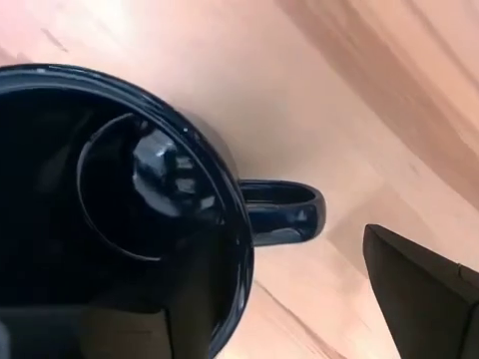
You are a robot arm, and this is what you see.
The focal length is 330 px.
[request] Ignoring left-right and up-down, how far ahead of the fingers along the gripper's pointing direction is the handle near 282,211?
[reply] About 0.006 m, forward only.
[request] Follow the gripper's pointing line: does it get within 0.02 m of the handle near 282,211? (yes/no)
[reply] yes
